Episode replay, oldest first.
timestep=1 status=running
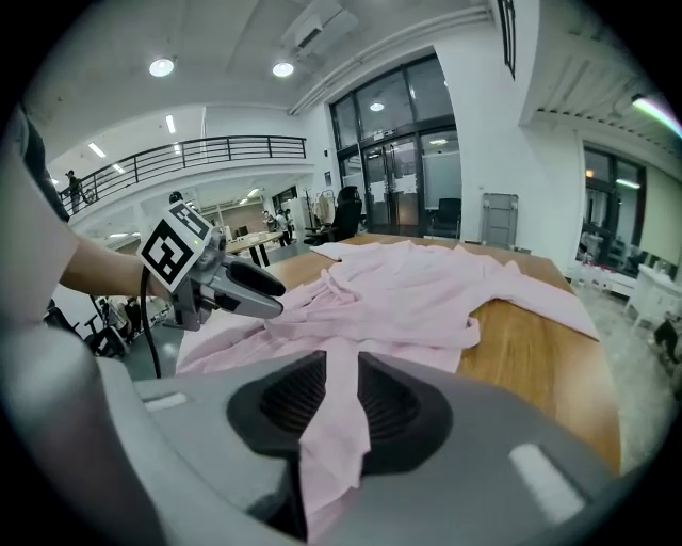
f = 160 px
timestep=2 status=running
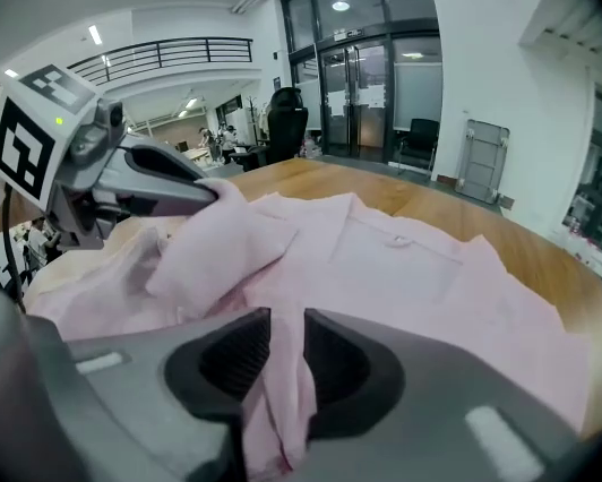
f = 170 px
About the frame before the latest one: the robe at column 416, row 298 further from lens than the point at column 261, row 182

no

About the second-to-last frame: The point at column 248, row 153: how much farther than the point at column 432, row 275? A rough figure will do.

Something like 3.3 meters.

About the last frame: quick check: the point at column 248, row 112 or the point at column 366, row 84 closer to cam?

The point at column 366, row 84 sits closer.

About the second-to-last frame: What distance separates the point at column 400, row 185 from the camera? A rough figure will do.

I'd estimate 3.7 meters.

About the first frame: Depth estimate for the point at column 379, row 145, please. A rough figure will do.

Depth: 3.5 meters.

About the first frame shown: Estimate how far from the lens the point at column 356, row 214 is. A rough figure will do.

Around 1.8 meters.

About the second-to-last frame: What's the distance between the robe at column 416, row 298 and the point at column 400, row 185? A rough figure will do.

Approximately 4.3 meters.

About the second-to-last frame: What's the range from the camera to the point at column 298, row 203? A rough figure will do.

Roughly 5.4 meters from the viewpoint.

